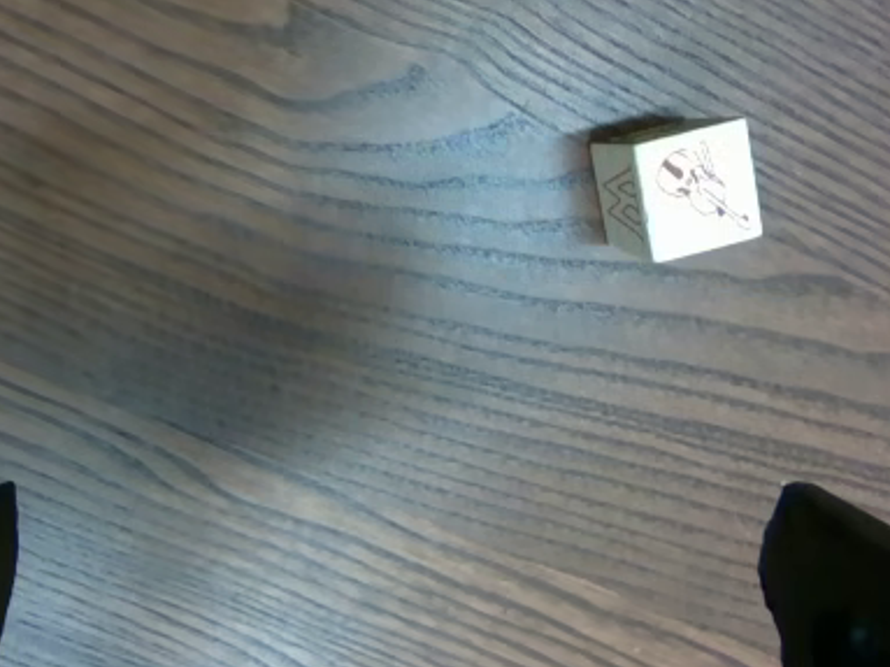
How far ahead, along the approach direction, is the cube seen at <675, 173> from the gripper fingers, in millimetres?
107 mm.

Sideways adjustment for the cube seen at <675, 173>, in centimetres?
Right by 7.9 cm.

